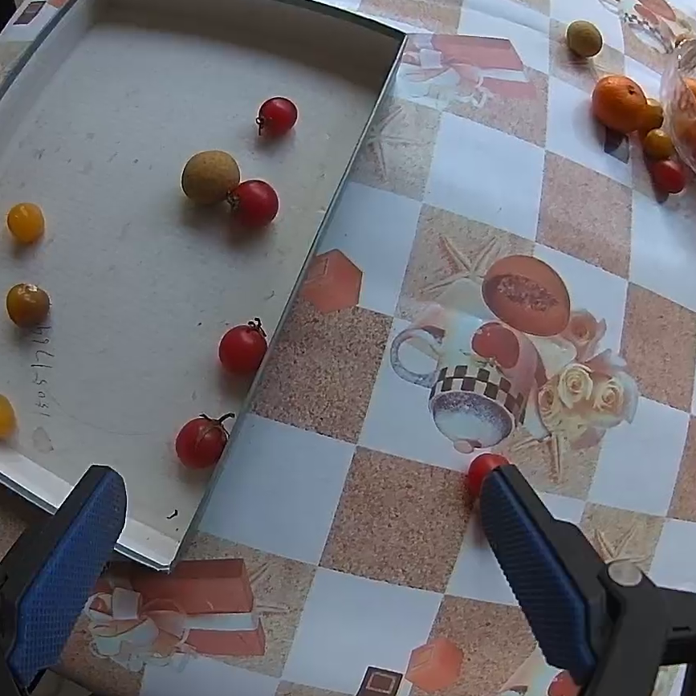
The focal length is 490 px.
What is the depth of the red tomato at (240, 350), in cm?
21.1
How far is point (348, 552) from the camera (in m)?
0.22
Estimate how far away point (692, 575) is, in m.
0.21
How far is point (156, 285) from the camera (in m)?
0.23
